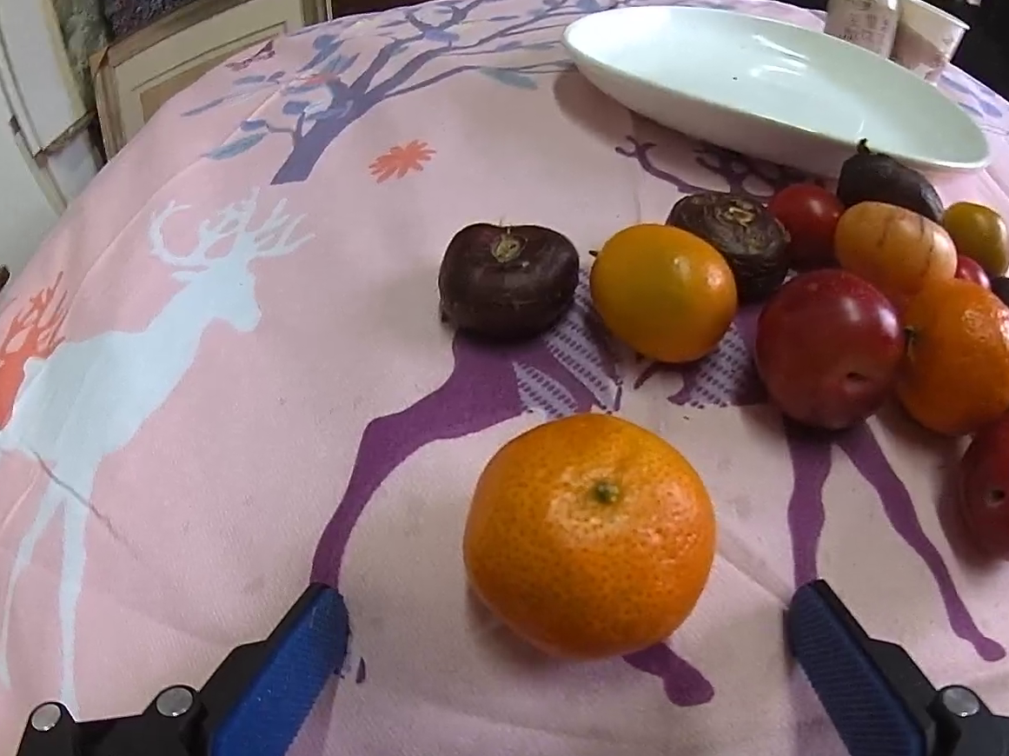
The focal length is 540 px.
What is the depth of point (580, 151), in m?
0.215
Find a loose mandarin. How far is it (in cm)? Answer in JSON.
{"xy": [590, 535], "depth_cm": 8.3}
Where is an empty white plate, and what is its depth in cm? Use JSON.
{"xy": [766, 86], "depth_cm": 26.7}
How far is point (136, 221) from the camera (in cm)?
19.7
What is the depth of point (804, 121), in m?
0.238
